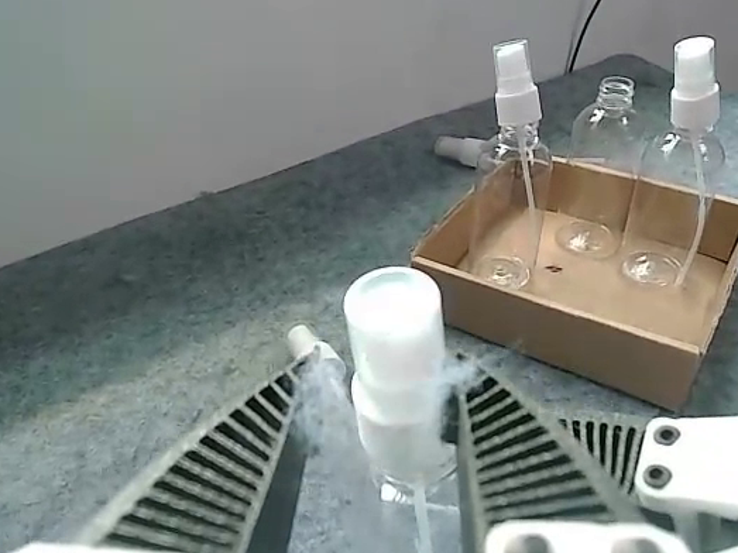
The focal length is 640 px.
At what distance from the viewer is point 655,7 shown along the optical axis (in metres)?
0.697

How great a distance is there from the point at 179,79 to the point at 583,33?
0.424 metres

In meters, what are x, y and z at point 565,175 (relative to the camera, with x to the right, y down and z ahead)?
(0.137, -0.071, 0.447)

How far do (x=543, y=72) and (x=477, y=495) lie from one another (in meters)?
0.633

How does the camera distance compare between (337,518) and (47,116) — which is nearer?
(337,518)

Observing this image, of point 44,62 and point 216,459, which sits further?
point 44,62

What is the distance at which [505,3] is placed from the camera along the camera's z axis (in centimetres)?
58.0

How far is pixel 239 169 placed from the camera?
512 millimetres

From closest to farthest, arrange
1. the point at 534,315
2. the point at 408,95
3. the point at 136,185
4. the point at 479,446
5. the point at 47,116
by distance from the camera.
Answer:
the point at 479,446
the point at 534,315
the point at 47,116
the point at 136,185
the point at 408,95

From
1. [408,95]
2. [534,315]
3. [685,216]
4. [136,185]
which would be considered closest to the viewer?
[534,315]

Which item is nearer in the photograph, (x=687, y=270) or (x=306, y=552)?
(x=306, y=552)

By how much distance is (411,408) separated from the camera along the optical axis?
0.114 meters

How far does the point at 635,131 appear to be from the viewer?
1.276ft

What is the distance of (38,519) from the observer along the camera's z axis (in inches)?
11.30

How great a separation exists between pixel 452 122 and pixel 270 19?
201mm

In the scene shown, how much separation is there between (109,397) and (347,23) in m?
0.333

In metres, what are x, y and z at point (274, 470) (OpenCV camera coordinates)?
(-0.015, 0.030, 0.100)

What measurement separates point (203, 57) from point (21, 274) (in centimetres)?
19.8

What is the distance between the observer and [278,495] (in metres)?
0.101

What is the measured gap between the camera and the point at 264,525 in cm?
9.2

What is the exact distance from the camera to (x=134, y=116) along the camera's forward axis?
447mm

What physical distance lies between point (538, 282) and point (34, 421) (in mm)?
297

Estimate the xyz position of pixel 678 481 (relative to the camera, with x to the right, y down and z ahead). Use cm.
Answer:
(6.2, 4.1, 13.0)
